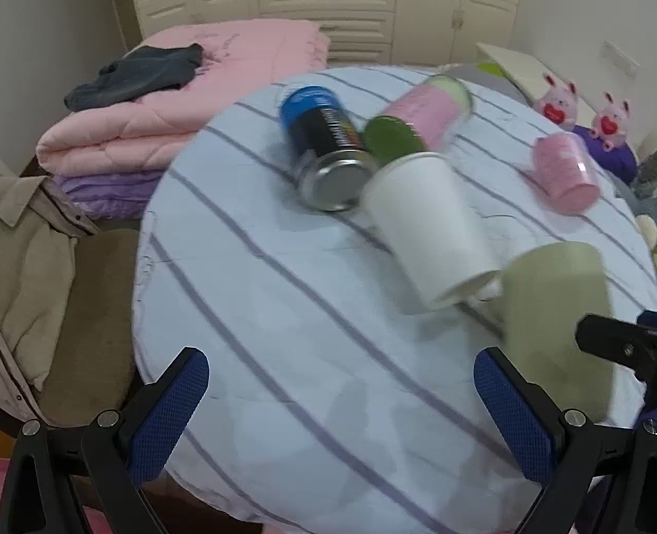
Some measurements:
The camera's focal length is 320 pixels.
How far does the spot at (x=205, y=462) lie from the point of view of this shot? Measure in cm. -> 15.7 centimeters
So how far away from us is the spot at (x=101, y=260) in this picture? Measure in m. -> 0.582 meters
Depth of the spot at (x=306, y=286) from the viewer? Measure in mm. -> 217 millimeters
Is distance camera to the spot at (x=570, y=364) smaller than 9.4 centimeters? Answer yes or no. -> No
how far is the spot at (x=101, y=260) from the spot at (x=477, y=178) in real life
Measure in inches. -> 28.4 inches
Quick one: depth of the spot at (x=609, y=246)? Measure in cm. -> 23.2 centimeters
